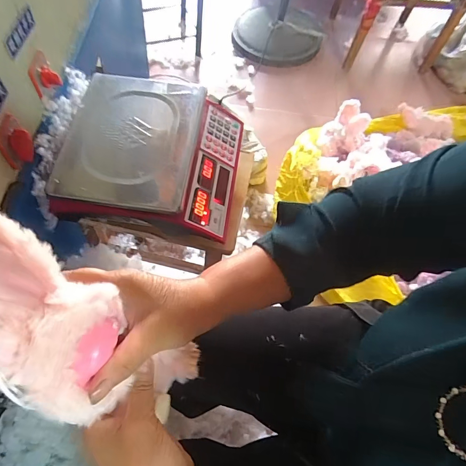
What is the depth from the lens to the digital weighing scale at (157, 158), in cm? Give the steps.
Opposite edges: (63, 141), (237, 169)
Actual size parallel to the image plane: about 33.1 cm
Size in pixels = sqrt((237 - 63)^2 + (169 - 141)^2) = 176 px
Focal length: about 330 px
Distance from the camera = focal length * actual size / size in pixels = 330 * 33.1 / 176 = 62.1 cm
